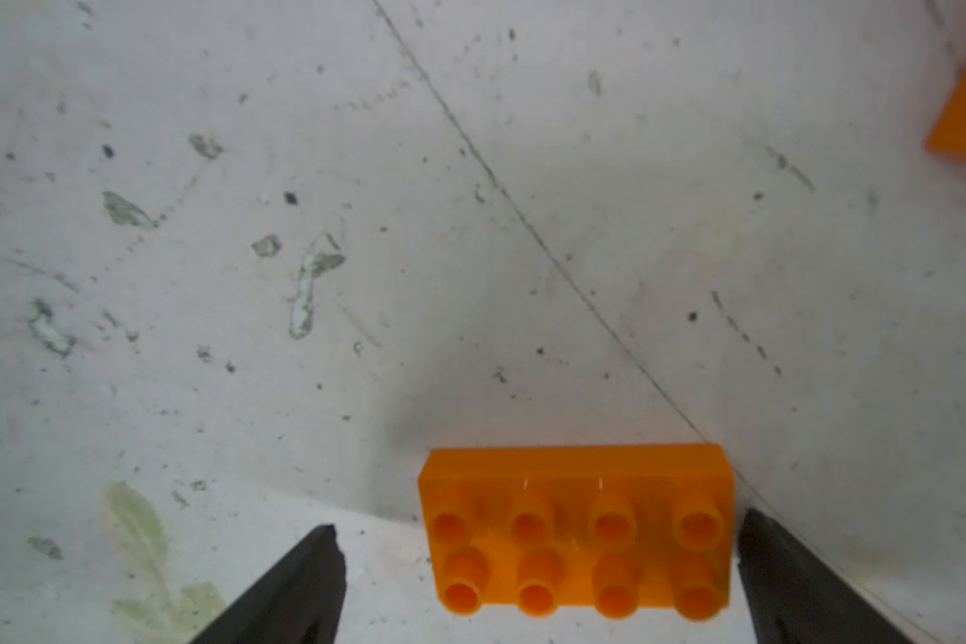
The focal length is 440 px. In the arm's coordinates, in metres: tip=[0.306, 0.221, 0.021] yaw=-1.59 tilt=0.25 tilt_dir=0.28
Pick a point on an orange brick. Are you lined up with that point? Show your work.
Orange brick: pixel (603, 527)
Where the gripper would land: (541, 547)
Gap right in the image: about 0.013 m
Gap up in the image: about 0.010 m
Image right, in the arm's axes = (cos(yaw), sin(yaw)) = (cos(-1.59), sin(-1.59)) = (-0.019, -1.000)
Image up, in the arm's axes = (-sin(yaw), cos(yaw)) = (1.000, -0.019)
Move = gap right * image right + gap up * image up = 0.013 * (-0.019, -1.000) + 0.010 * (1.000, -0.019) = (0.010, -0.013) m
Target = tip + move = (0.306, 0.221) + (0.010, -0.013) = (0.316, 0.208) m
Length of the move = sqrt(0.010^2 + (-0.013)^2) = 0.016 m
Lined up (within 0.02 m)? 0.016 < 0.02, so yes
